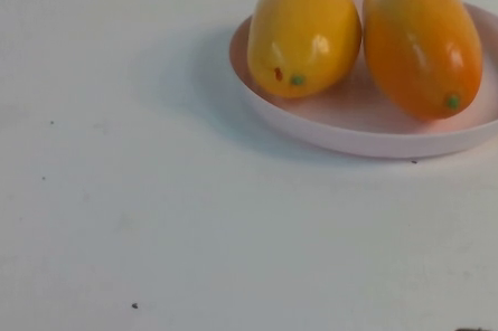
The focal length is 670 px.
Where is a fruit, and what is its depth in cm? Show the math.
Location: (306, 27)
Edge pixels: (250, 32), (360, 32)
Apparent span = 360 - 250 = 110 px
Actual span: about 6.2 cm
Distance from the camera = focal length * actual span / apparent span = 670 * 6.2 / 110 = 37.8 cm
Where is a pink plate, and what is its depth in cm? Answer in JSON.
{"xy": [348, 119], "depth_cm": 38.5}
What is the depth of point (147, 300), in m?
0.289
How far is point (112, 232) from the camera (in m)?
0.322
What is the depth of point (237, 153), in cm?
36.6
